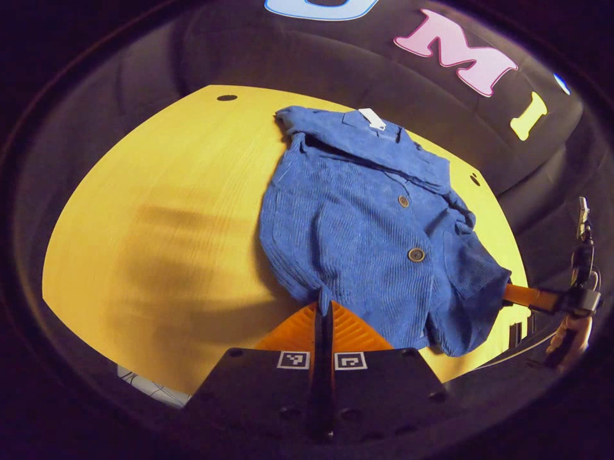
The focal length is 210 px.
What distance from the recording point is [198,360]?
0.114 metres

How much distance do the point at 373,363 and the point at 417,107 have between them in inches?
19.68

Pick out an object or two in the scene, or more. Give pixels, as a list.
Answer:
- yellow wooden table [170, 211]
- blue garment [361, 236]

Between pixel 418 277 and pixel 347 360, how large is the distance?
0.133 m

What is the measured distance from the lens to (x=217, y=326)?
0.444 feet

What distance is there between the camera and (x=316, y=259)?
0.166 meters

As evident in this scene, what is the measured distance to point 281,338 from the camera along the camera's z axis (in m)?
0.088

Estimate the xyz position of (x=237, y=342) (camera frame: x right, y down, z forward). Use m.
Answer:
(-0.056, 0.099, 0.131)

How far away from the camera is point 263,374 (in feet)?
0.175

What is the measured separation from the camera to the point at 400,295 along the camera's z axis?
15.6 cm

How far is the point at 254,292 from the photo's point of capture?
0.516ft

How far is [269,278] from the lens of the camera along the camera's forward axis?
0.548 feet

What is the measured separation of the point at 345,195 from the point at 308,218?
5.4cm

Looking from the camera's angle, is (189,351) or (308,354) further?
(189,351)

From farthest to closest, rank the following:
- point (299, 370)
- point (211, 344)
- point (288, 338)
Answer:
point (211, 344), point (288, 338), point (299, 370)

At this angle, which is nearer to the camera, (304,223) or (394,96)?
(304,223)

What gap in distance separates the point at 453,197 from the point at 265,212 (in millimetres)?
284

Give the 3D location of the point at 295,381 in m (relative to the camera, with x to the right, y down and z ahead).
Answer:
(-0.005, 0.057, 0.050)
